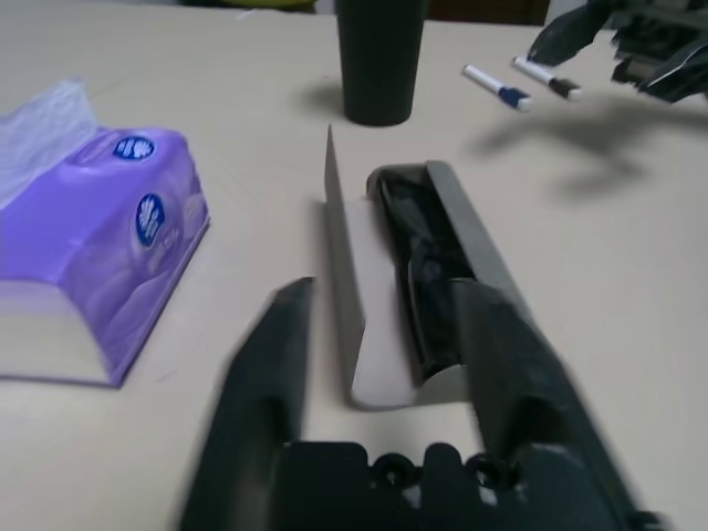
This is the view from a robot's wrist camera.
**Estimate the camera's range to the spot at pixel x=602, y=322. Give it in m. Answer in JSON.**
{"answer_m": 0.207}

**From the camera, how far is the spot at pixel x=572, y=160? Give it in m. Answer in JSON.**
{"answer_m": 0.326}

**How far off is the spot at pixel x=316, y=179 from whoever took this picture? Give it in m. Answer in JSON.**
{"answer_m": 0.309}

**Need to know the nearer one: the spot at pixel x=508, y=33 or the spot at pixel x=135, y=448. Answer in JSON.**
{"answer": "spot at pixel x=135, y=448"}

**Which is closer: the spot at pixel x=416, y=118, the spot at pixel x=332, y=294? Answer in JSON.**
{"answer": "spot at pixel x=332, y=294"}

